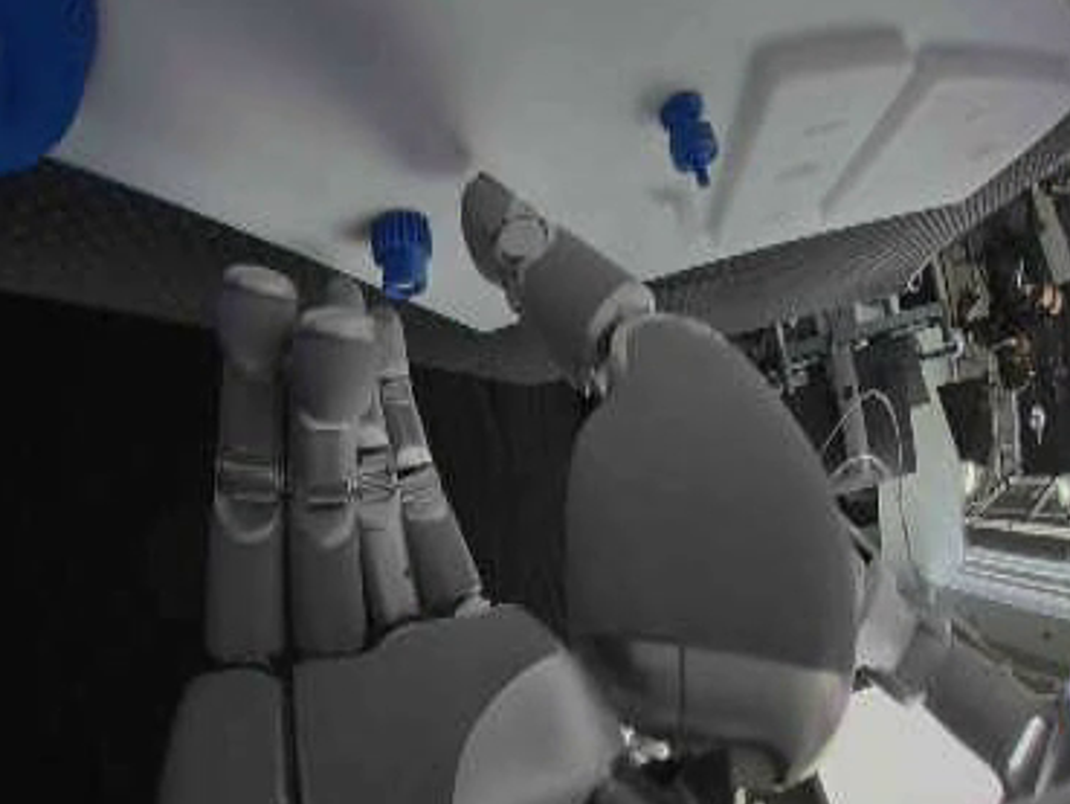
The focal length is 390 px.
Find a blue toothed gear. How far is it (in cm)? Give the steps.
Pixel: (401, 242)
Edge pixels: (375, 253), (430, 253)
Apparent size = 430 - 375 = 55 px
Physical size ≈ 1.9 cm
Depth = focal length · physical size / apparent size = 390 · 1.9 / 55 = 13.5 cm
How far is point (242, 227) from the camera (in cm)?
11.1
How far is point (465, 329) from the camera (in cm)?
29.9
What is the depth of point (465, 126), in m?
0.097
